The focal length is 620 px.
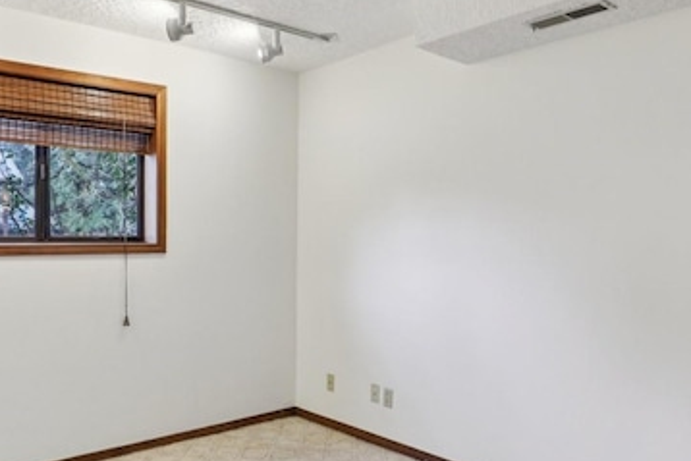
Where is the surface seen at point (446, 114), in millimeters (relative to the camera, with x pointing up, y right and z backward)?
(630, 544, -3439)

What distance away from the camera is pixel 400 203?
3678 mm

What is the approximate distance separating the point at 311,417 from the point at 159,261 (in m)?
1.52

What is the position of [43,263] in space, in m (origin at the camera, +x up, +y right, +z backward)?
(-0.17, -1.59, -3.17)

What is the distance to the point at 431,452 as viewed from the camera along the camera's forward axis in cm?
348

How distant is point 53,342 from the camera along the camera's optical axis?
320 centimetres

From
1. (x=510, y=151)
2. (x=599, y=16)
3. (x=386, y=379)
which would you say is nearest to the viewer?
(x=599, y=16)

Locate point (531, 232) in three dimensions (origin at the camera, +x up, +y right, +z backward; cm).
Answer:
(-1, 89, -306)

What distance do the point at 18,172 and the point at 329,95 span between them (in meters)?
1.97

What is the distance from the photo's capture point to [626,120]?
2.74 meters

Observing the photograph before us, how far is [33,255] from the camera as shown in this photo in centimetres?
314

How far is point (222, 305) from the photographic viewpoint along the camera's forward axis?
12.9 feet

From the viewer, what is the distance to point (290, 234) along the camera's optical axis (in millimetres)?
4327

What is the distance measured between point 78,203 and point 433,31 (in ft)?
7.04

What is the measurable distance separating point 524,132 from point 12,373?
283cm

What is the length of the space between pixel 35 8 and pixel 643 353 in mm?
3274

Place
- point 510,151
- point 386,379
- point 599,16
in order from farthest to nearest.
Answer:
point 386,379, point 510,151, point 599,16

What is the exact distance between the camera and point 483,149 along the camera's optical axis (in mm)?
3265

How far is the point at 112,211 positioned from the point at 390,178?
166 cm

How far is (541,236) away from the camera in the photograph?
302 cm

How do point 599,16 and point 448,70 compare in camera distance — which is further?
point 448,70

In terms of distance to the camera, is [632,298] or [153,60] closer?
[632,298]
